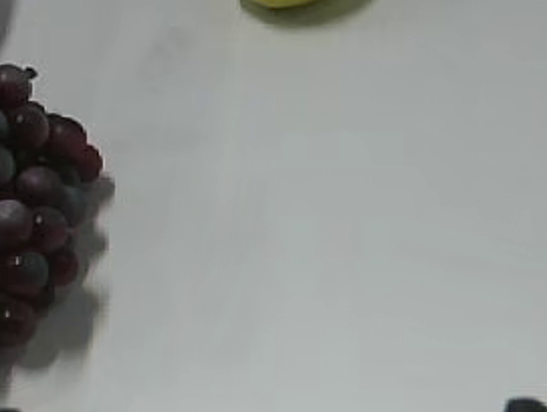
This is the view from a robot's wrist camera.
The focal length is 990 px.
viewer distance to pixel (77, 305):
42 cm.
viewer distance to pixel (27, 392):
40 cm.
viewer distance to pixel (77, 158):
45 cm.
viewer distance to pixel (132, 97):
51 cm.
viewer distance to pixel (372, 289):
42 cm.
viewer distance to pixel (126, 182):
47 cm.
